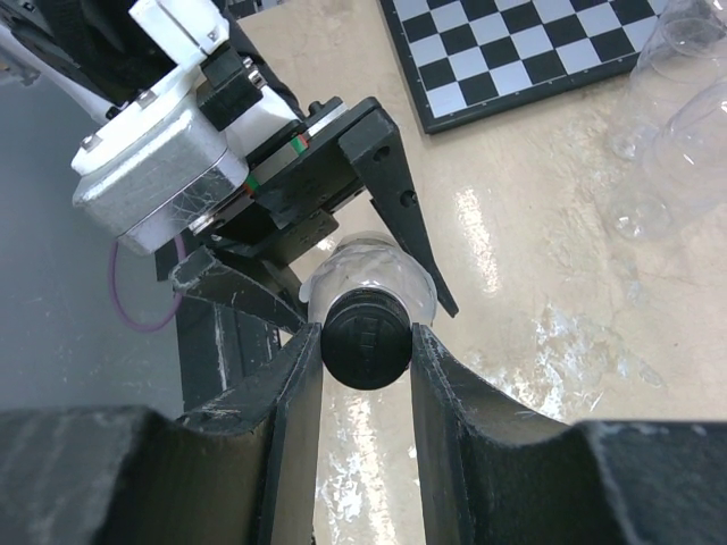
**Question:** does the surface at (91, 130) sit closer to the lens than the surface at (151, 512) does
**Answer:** No

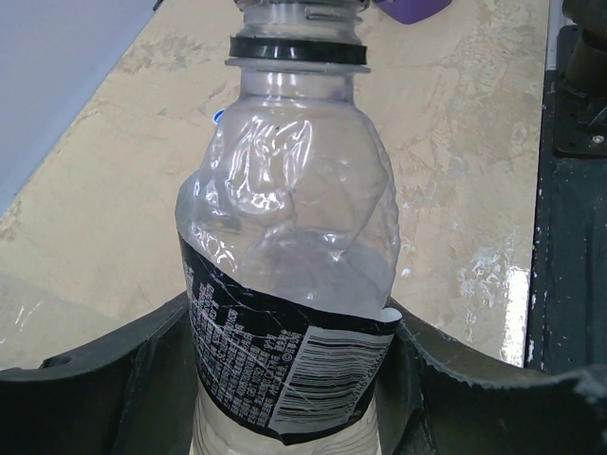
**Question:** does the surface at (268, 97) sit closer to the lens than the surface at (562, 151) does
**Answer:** Yes

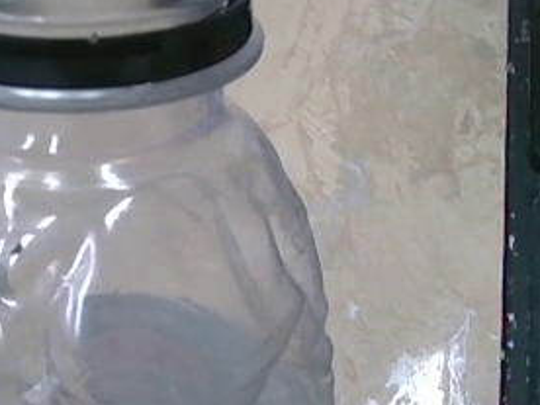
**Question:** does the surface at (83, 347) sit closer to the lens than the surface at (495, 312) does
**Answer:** Yes

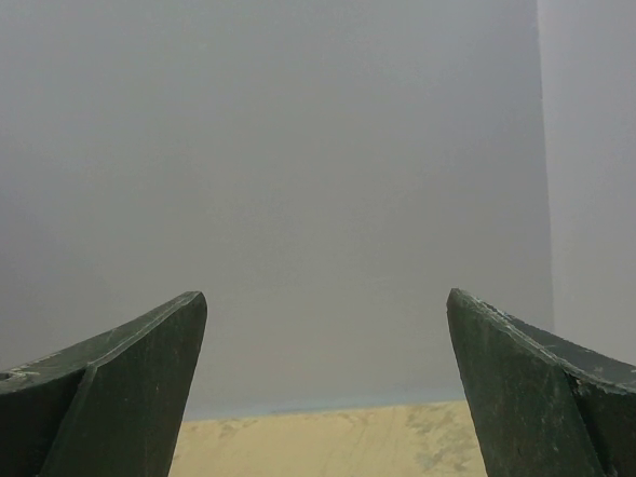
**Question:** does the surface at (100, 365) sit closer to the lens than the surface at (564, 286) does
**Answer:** Yes

